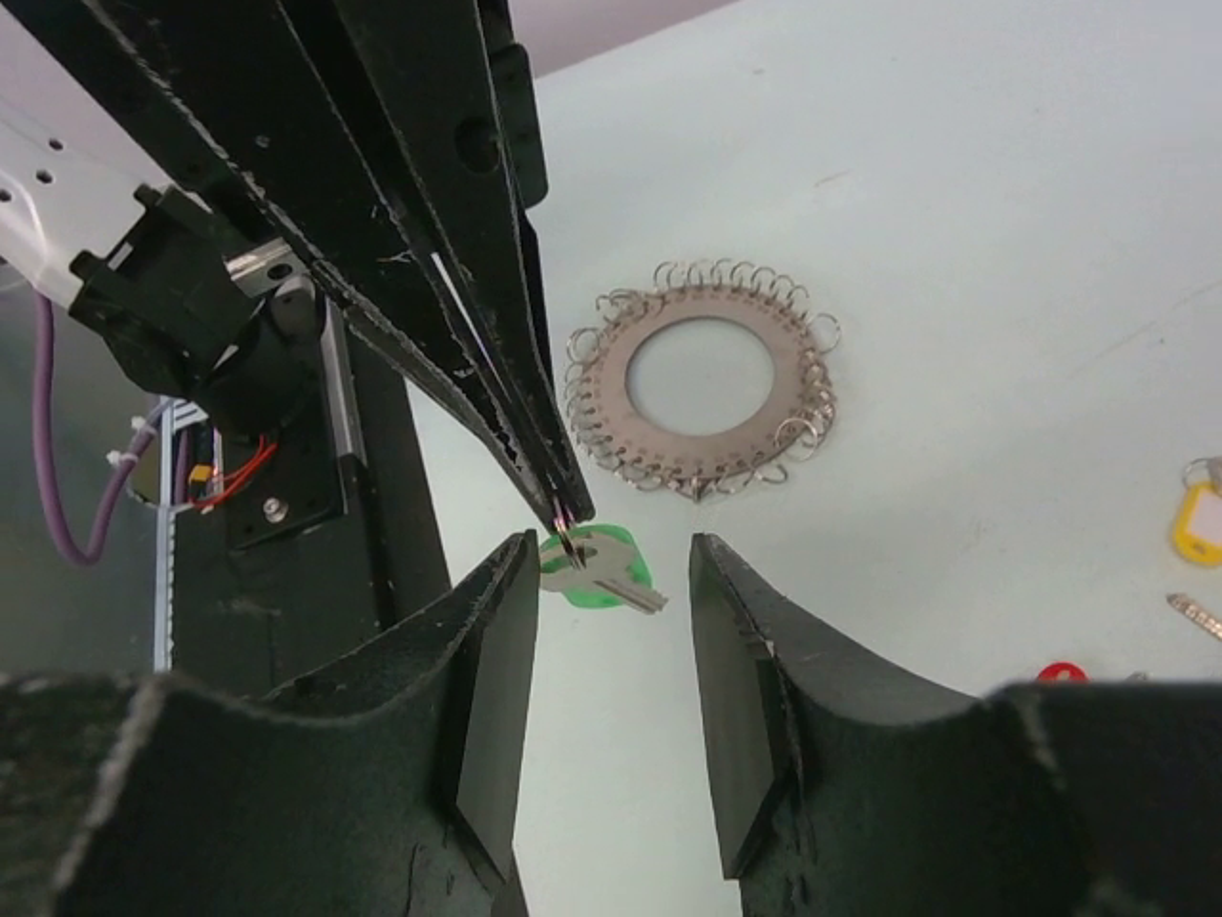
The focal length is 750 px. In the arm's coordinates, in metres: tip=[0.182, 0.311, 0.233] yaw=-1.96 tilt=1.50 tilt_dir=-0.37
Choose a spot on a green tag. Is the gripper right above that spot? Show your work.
Green tag: at (579, 597)
Going straight down, the gripper lands at: (712, 781)
Gap right in the image ≈ -0.014 m
Gap up in the image ≈ 0.003 m
Image right, in the arm's axes = (cos(yaw), sin(yaw)) = (cos(-1.96), sin(-1.96)) = (-0.379, -0.925)
Image up, in the arm's axes = (-sin(yaw), cos(yaw)) = (0.925, -0.379)
Move = gap right × image right + gap up × image up = -0.014 × (-0.379, -0.925) + 0.003 × (0.925, -0.379) = (0.008, 0.012) m
Target = tip + move = (0.182, 0.311) + (0.008, 0.012) = (0.190, 0.323) m
Length of the move = √(0.008² + 0.012²) = 0.014 m
Lined up (within 0.02 m)? 0.014 < 0.02, so yes
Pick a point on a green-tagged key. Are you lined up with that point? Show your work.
Green-tagged key: at (613, 577)
Going straight down, the gripper lands at: (712, 781)
Gap right in the image ≈ -0.005 m
Gap up in the image ≈ 0.005 m
Image right, in the arm's axes = (cos(yaw), sin(yaw)) = (cos(-1.96), sin(-1.96)) = (-0.379, -0.925)
Image up, in the arm's axes = (-sin(yaw), cos(yaw)) = (0.925, -0.379)
Move = gap right × image right + gap up × image up = -0.005 × (-0.379, -0.925) + 0.005 × (0.925, -0.379) = (0.007, 0.003) m
Target = tip + move = (0.182, 0.311) + (0.007, 0.003) = (0.189, 0.314) m
Length of the move = √(0.007² + 0.003²) = 0.008 m
Lined up (within 0.02 m)? 0.008 < 0.02, so yes
